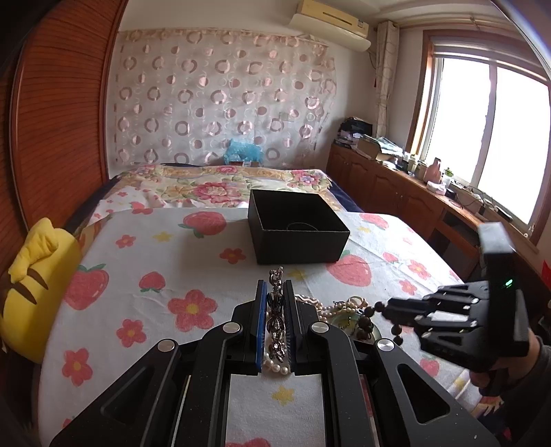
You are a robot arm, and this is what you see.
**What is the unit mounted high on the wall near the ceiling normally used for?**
Cooling the room's air

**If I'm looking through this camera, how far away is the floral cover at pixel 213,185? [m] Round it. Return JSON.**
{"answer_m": 1.2}

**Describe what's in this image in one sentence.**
A black robotic gripper reaches over a table with a strawberry-and-flower cloth holding an open box and a pile of beaded jewellery, with a bed and windows behind it.

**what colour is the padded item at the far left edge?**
Yellow

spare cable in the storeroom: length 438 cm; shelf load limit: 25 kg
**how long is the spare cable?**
438 cm

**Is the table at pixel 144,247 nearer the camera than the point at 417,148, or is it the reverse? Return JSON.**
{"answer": "table at pixel 144,247"}

